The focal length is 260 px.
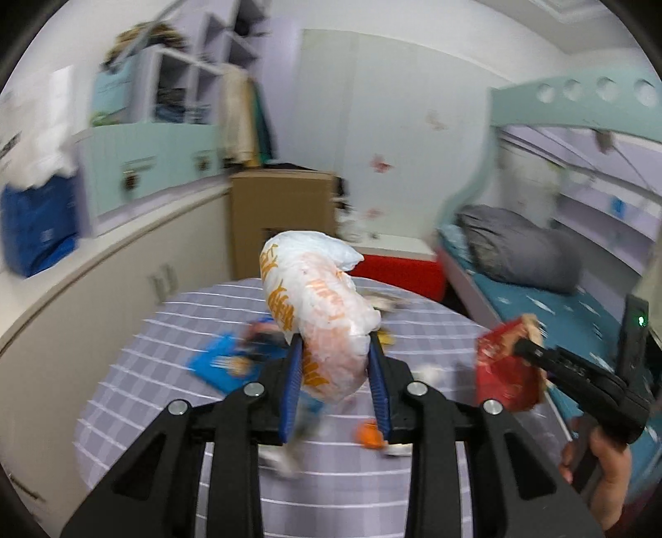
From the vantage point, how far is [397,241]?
1.680 metres

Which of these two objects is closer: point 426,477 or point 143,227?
point 426,477

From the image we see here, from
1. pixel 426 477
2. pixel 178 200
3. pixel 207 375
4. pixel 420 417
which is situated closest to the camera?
pixel 426 477

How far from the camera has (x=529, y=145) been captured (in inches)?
52.23

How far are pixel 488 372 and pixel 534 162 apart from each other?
6.984 ft

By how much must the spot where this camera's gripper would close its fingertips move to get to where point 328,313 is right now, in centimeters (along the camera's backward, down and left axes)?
(1.6, -1.8, 0.2)

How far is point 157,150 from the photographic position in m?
0.604

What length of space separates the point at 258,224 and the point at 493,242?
1.214 m

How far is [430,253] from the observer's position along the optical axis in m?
1.562

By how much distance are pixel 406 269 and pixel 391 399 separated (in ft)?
4.993

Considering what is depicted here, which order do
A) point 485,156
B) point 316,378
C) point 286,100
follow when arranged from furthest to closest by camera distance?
point 485,156, point 286,100, point 316,378

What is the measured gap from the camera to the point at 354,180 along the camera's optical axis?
1.636 metres

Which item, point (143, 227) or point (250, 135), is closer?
point (143, 227)

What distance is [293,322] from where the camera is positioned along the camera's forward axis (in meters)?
0.121

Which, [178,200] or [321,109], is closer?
[178,200]

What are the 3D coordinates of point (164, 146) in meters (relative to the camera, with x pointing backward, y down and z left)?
(-0.633, -0.438, 0.568)

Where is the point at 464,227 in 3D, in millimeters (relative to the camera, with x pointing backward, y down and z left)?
(-1530, -330, -878)

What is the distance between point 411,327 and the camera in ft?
1.253

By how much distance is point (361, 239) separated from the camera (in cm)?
164.8

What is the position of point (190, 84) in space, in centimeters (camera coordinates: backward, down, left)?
(-66.5, -75.5, 56.1)

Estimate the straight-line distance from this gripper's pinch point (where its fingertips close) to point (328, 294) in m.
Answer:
0.028

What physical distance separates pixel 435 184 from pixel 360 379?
1.796m

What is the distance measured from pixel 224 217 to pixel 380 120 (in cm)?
116.9

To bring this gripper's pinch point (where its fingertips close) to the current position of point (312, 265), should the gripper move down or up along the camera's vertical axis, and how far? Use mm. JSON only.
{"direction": "up", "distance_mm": 41}

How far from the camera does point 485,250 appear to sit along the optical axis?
1.203 metres

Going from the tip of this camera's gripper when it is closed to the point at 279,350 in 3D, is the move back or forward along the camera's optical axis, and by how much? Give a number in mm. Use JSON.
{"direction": "forward", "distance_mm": 126}

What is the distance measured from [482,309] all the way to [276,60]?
190.0 cm
